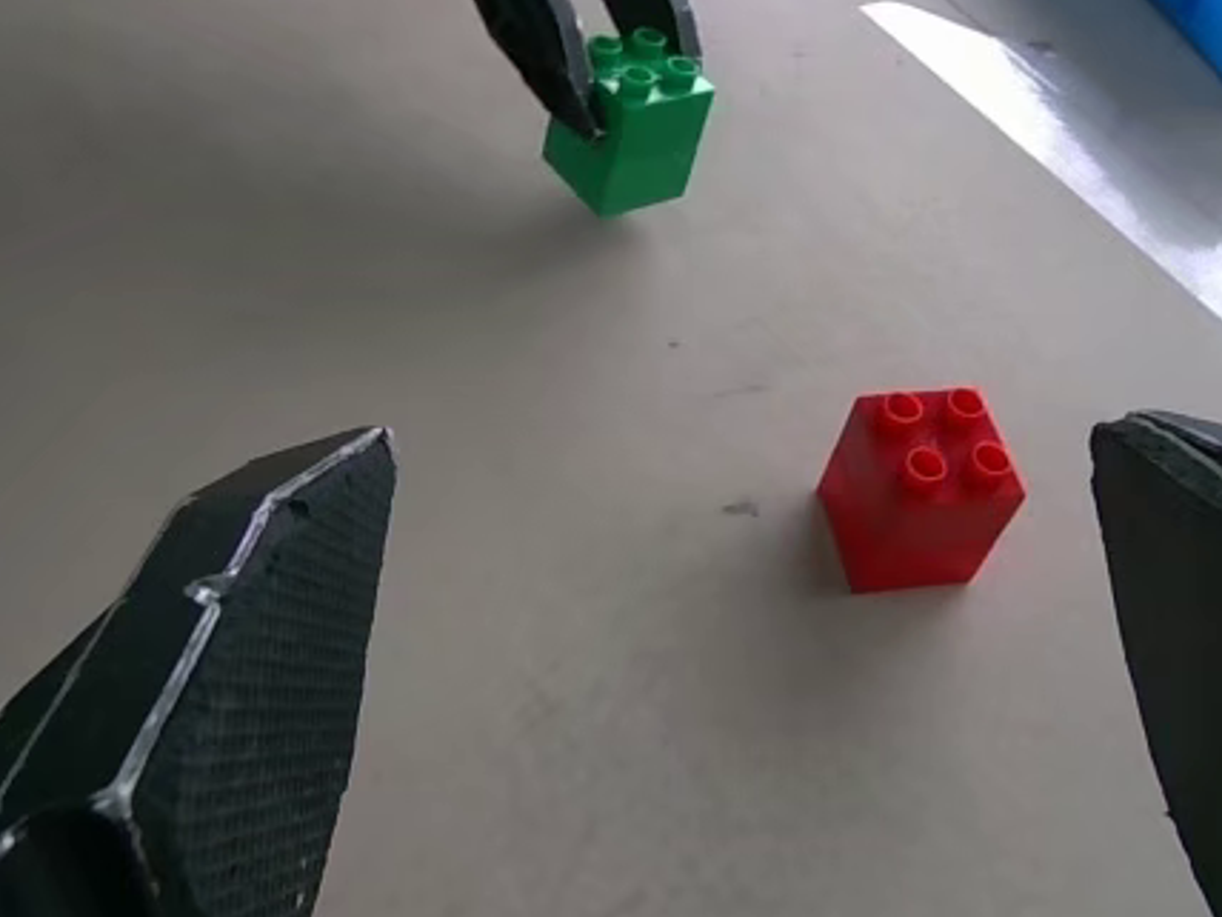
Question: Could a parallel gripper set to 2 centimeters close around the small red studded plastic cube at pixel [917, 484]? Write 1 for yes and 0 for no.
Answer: 0

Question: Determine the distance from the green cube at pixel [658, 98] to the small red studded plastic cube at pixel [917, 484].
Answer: 12.4 centimeters

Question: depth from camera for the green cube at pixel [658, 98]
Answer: 29.7 centimeters

